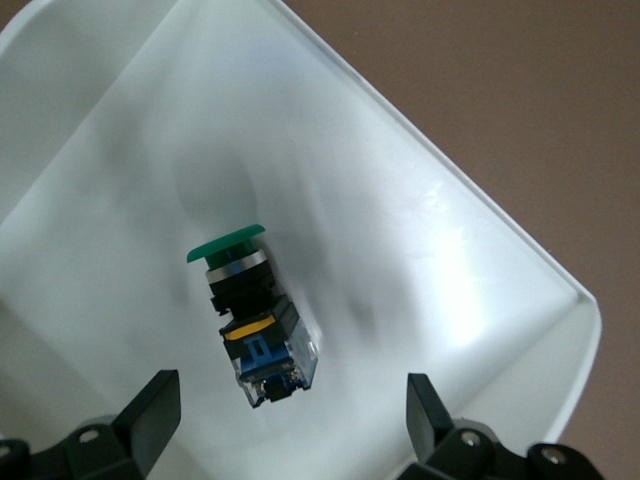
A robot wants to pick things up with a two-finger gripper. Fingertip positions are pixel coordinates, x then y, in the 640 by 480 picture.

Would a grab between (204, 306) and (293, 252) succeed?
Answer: Yes

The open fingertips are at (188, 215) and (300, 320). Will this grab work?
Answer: No

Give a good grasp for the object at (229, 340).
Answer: [[213, 324], [309, 286]]

